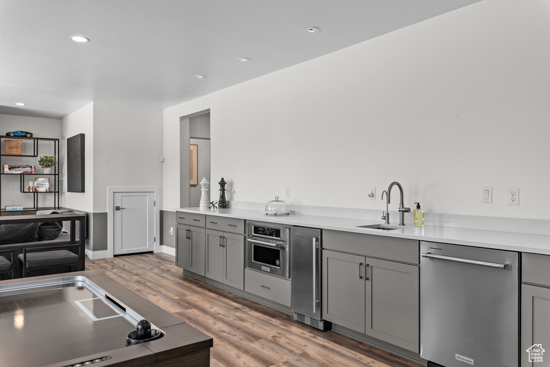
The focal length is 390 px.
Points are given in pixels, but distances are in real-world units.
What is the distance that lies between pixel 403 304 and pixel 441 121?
1.41m

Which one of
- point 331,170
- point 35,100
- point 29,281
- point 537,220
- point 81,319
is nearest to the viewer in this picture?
point 81,319

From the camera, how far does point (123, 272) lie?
5.36m

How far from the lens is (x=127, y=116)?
6.60 metres

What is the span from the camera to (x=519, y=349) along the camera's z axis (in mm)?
2068

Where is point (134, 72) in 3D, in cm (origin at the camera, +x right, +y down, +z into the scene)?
(-167, -132, 461)

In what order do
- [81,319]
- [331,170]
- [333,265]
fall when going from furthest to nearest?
[331,170], [333,265], [81,319]

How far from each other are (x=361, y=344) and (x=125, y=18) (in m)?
3.13

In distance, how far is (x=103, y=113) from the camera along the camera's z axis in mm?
6363

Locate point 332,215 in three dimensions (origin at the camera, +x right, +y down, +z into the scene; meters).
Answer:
(0.57, 0.31, 3.84)

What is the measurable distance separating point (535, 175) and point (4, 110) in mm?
8015

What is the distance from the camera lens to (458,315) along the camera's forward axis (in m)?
2.32

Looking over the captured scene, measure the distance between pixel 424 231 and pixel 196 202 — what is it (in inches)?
206

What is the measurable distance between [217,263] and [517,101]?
3307 millimetres

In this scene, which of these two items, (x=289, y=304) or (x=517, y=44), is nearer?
(x=517, y=44)

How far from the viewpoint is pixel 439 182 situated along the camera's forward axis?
3.01 m

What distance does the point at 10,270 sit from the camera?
10.9 feet

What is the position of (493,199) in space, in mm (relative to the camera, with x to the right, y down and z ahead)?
(1513, 111, 2695)

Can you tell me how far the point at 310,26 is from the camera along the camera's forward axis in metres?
3.22

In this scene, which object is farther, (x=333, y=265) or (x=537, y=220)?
(x=333, y=265)

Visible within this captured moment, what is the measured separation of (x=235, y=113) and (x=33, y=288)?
380 cm

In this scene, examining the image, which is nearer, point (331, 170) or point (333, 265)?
point (333, 265)

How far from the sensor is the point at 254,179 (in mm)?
4887
